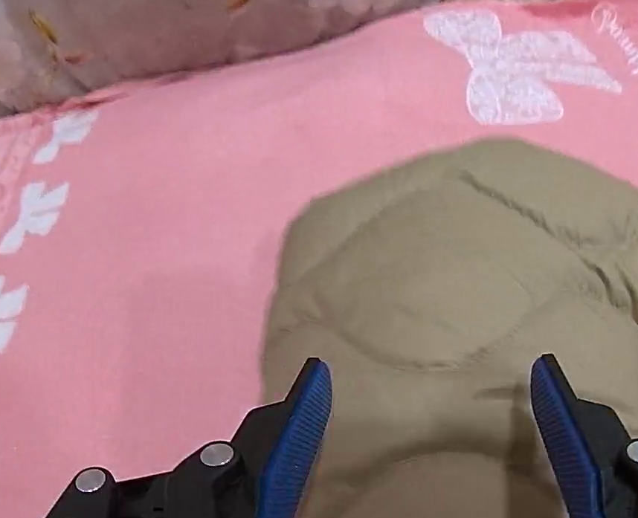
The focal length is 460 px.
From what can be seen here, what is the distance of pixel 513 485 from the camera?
112mm

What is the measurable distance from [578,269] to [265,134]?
0.37m

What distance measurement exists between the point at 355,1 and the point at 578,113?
0.34m

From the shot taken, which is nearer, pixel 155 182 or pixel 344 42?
pixel 155 182

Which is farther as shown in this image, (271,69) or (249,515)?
(271,69)

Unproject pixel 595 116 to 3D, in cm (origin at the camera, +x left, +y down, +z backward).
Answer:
(-28.2, -15.2, -39.7)

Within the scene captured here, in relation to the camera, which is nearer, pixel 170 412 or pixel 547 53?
pixel 170 412

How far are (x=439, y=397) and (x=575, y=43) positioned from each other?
1.991ft

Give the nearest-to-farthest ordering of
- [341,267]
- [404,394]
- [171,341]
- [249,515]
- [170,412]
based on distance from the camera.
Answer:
[249,515]
[404,394]
[341,267]
[170,412]
[171,341]

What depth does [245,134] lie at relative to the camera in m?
0.47

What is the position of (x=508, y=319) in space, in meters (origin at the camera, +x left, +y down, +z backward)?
(-0.062, 0.021, -0.141)

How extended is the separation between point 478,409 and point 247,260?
0.27 metres

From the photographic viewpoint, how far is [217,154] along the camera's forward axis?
1.518 ft

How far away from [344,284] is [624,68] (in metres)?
0.56

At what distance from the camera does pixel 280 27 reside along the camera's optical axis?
56.0cm

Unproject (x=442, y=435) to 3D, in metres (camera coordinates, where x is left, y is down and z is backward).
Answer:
(-0.034, 0.052, -0.122)

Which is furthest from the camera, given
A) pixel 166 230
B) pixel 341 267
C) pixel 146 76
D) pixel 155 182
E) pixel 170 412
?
pixel 146 76

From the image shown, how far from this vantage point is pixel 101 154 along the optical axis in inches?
20.18

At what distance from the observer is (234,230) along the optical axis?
39.1 centimetres

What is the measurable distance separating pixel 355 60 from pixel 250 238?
289 millimetres

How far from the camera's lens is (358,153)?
16.42 inches

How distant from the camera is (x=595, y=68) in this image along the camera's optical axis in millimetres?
465

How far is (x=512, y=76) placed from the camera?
462mm
